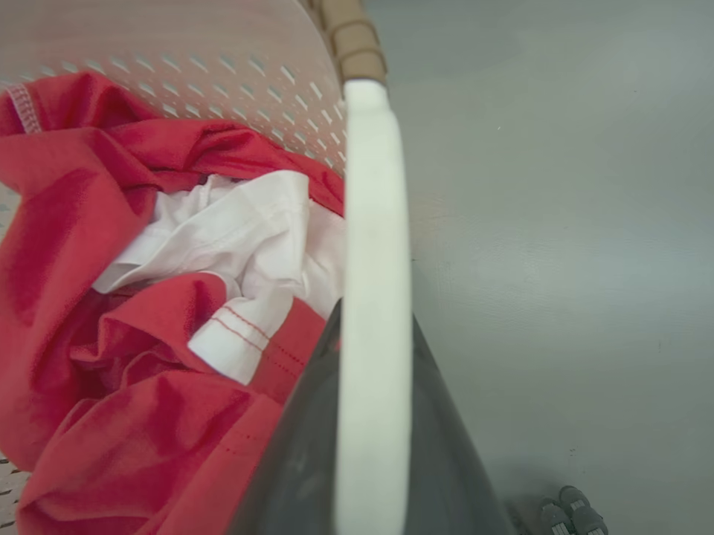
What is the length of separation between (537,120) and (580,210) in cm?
9.0

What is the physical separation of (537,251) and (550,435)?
0.15 meters

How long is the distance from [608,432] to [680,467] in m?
0.06

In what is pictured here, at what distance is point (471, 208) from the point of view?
1.054 ft

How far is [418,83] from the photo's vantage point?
348mm

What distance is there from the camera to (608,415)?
268 millimetres

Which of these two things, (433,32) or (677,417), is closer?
(677,417)

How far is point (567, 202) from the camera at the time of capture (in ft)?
0.99

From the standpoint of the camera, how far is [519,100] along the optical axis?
0.33 metres

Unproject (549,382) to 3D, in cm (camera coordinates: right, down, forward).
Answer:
(15.9, 9.5, 28.6)

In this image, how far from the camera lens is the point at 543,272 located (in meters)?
0.30

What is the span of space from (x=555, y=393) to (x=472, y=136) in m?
0.23

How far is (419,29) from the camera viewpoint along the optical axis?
358 millimetres

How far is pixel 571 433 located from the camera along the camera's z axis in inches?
10.79

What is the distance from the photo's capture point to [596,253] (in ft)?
0.95

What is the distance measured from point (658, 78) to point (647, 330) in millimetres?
210

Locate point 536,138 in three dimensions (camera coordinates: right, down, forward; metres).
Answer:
(0.157, -0.113, 0.319)

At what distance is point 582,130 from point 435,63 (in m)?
0.15

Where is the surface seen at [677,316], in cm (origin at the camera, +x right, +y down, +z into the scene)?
(24.9, 3.7, 26.1)
